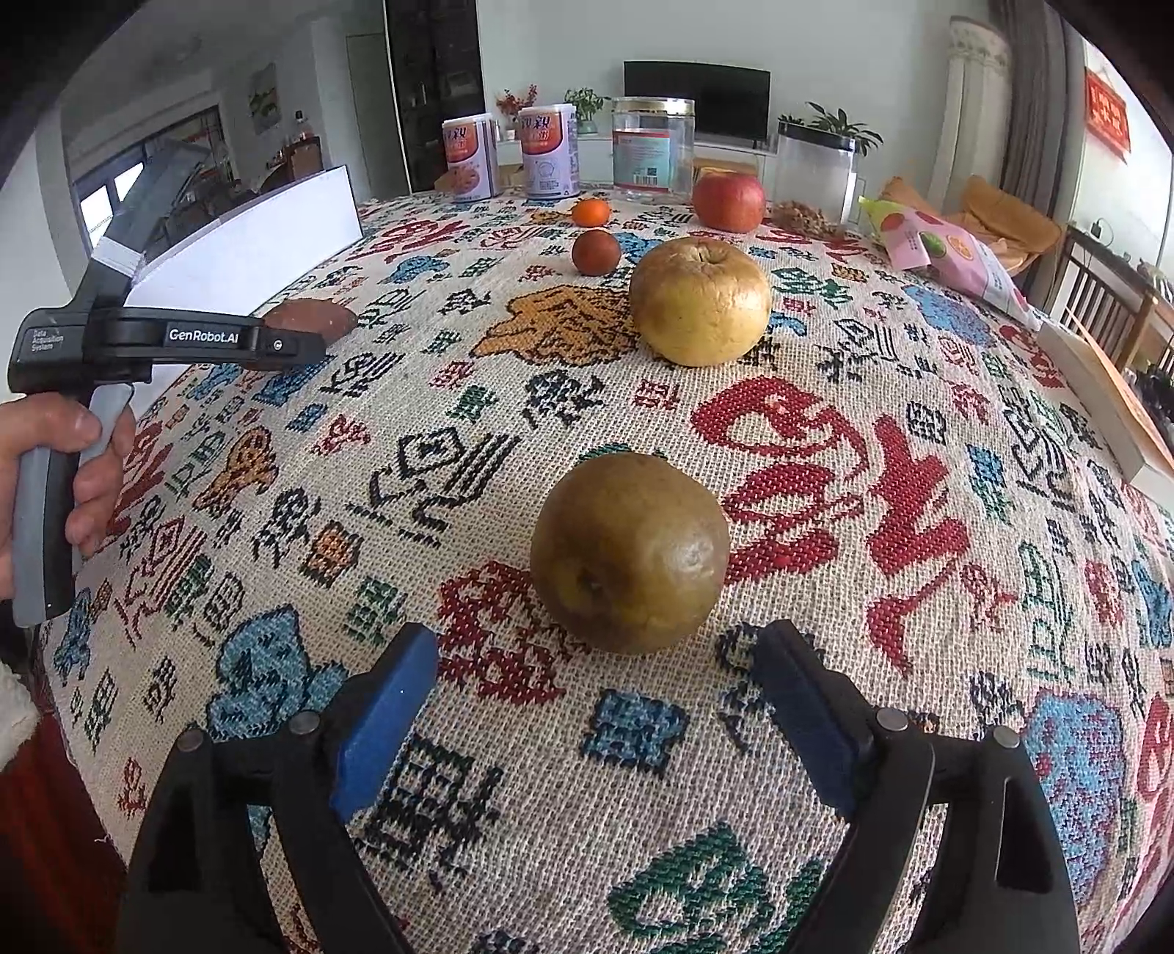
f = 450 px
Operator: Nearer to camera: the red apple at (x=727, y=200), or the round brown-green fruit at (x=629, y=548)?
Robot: The round brown-green fruit, by the look of it.
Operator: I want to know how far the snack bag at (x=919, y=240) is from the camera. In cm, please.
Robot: About 27.9 cm from the camera.
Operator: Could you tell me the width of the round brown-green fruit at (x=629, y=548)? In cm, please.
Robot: Approximately 4.6 cm.
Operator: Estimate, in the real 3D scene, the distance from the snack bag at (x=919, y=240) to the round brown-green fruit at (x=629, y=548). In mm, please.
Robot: Estimated: 426 mm.
